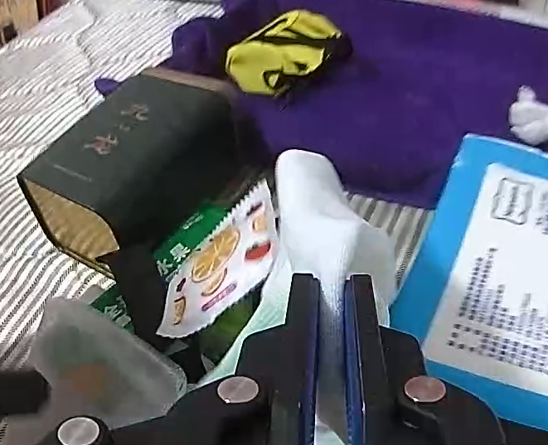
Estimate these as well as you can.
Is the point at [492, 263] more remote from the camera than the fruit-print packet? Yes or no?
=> no
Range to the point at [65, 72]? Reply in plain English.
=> I'd estimate 0.460m.
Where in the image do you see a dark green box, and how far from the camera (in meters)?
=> [130, 166], 0.254m
